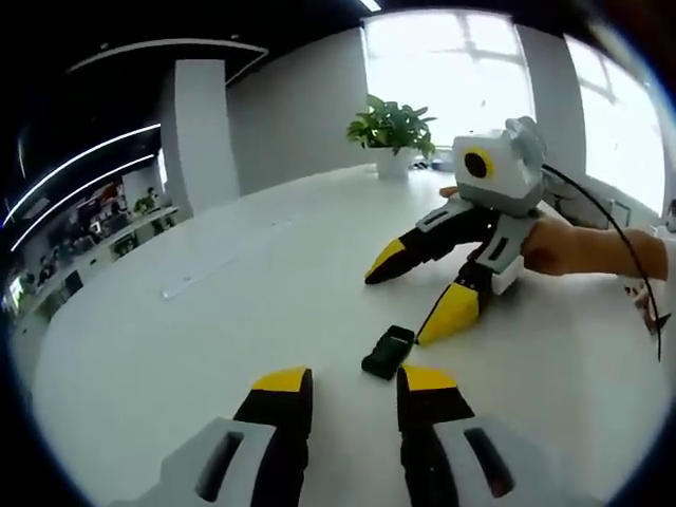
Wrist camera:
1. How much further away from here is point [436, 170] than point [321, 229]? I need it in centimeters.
Looks like 71.2cm.
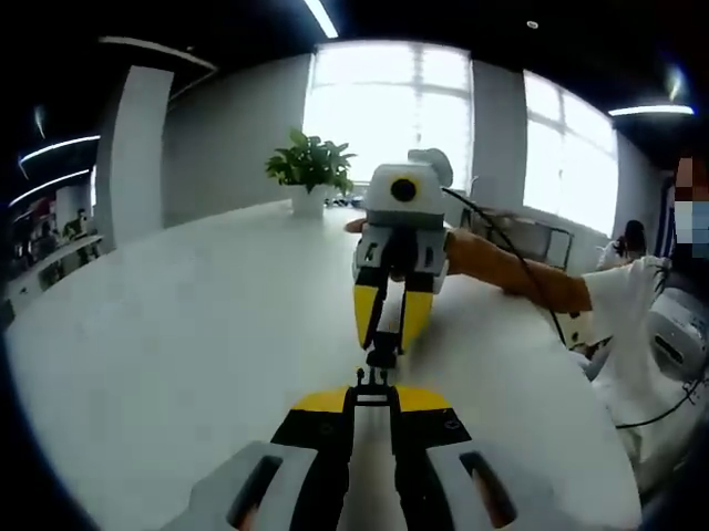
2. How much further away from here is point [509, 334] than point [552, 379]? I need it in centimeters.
Looks like 7.0cm.
